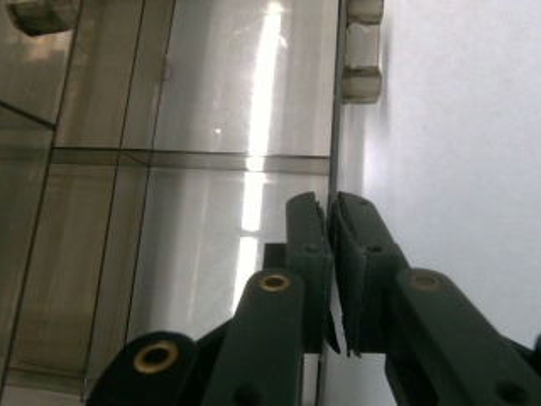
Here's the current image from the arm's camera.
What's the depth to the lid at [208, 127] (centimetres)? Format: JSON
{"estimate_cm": 13.3}
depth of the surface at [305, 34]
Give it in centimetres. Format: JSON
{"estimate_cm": 13.0}
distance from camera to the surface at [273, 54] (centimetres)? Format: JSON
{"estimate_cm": 13.2}
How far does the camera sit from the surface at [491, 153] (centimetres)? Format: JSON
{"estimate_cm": 10.9}
